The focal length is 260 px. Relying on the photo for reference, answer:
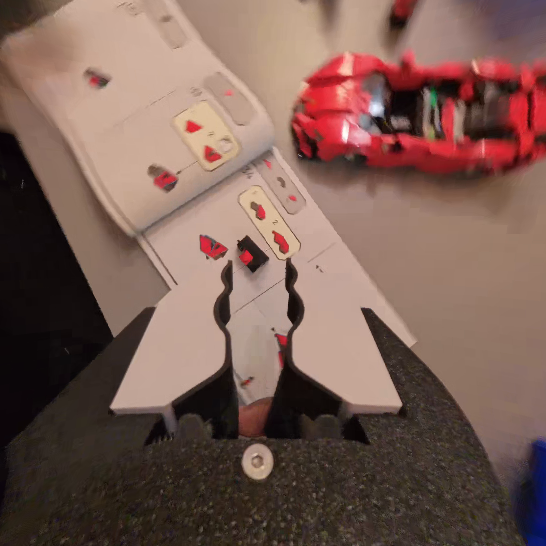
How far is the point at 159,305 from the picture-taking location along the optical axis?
92 millimetres

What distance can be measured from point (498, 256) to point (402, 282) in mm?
76

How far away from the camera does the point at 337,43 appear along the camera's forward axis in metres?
0.218

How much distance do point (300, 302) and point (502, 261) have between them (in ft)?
0.646

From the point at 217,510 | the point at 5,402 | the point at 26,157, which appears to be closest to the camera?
the point at 217,510

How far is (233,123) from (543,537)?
32.8 cm

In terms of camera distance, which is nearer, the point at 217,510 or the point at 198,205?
the point at 217,510

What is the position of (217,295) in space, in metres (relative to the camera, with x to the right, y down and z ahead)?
(-0.021, 0.009, 0.098)

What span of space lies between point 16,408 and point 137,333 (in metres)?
0.196

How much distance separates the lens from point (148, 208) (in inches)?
7.03

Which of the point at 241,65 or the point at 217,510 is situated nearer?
the point at 217,510

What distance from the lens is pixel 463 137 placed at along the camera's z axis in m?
0.198

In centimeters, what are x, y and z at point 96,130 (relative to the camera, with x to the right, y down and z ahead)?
(-12.9, -10.3, 18.9)

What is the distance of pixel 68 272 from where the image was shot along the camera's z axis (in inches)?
7.91

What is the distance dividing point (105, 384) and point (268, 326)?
0.135m

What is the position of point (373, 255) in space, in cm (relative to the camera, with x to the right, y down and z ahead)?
(7.5, -1.3, 20.3)

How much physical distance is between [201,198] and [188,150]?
1.35 inches

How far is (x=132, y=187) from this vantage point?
17.4 cm

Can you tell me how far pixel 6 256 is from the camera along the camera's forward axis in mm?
187

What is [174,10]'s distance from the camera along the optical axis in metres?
0.214

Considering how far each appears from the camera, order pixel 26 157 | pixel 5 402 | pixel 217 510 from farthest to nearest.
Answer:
pixel 26 157 → pixel 5 402 → pixel 217 510

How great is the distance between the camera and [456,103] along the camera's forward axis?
20.1 cm

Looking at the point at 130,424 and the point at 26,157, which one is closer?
the point at 130,424
